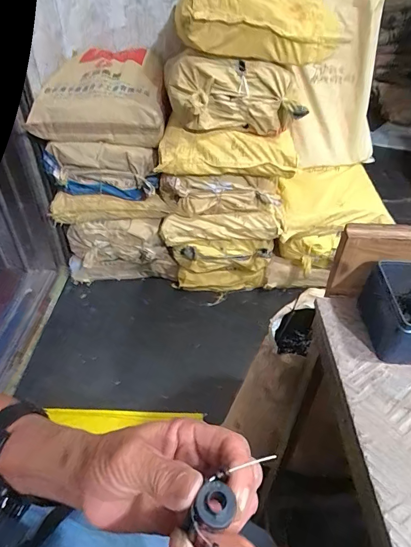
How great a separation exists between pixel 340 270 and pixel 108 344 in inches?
43.72

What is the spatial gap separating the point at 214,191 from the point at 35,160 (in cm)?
67.8

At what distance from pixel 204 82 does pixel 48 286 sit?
1.05 metres

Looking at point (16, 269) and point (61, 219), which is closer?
point (61, 219)

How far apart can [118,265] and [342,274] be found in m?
1.24

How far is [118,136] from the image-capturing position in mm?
1207

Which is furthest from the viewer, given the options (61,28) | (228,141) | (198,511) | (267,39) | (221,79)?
(61,28)

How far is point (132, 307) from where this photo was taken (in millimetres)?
1508

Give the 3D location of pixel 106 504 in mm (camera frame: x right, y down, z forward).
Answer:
(-62, 143, 226)

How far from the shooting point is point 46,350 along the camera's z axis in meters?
1.33

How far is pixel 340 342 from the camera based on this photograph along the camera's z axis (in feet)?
1.34

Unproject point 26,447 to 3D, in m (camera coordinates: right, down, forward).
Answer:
(-0.135, 0.131, 0.274)

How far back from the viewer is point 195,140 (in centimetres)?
117.0

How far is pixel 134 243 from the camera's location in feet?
4.85

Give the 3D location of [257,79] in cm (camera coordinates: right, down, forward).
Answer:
(14.8, -55.8, 104.7)

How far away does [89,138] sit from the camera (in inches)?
47.29

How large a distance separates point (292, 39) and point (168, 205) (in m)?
0.66

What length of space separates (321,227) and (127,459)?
131.7 centimetres

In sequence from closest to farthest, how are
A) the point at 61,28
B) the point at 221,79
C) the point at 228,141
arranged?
the point at 221,79, the point at 228,141, the point at 61,28

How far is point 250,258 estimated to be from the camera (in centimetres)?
150.7

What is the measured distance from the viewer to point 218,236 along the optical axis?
56.30 inches

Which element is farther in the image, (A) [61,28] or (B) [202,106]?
(A) [61,28]
